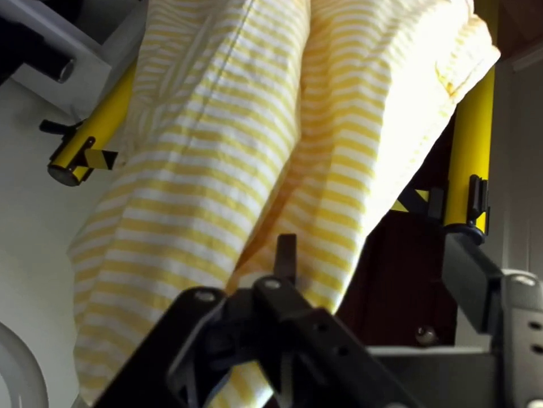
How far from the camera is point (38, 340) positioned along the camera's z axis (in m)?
1.354

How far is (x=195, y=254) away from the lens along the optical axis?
159mm

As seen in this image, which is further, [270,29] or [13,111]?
[13,111]

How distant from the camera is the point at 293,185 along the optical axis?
196 mm

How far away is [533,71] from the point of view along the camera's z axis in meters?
1.317

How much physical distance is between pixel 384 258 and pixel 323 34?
1286 mm

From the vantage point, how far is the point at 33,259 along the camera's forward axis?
4.606 ft

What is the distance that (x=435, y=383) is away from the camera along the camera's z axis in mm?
83

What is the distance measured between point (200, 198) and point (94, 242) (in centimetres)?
4.9

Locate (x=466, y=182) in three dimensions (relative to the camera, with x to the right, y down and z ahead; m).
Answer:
(0.324, -0.036, 0.669)

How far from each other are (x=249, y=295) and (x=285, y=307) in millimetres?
20

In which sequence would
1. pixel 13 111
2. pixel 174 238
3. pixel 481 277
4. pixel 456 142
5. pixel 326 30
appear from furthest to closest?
pixel 13 111, pixel 456 142, pixel 326 30, pixel 174 238, pixel 481 277

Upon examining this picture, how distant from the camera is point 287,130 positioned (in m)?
0.194

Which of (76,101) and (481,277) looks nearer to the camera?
(481,277)

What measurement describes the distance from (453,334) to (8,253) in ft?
4.452

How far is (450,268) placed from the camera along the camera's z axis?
0.513 feet

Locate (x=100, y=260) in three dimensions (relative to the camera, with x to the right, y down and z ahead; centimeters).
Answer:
(-6.7, 2.2, 16.8)

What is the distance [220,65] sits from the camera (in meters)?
0.196

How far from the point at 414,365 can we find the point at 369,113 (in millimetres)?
143

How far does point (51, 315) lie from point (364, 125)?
146.4 cm

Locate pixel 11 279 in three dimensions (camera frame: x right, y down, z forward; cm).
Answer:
(-81.4, 23.7, 135.7)

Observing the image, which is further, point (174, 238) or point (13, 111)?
point (13, 111)

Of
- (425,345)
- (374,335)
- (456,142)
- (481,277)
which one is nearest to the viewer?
(481,277)
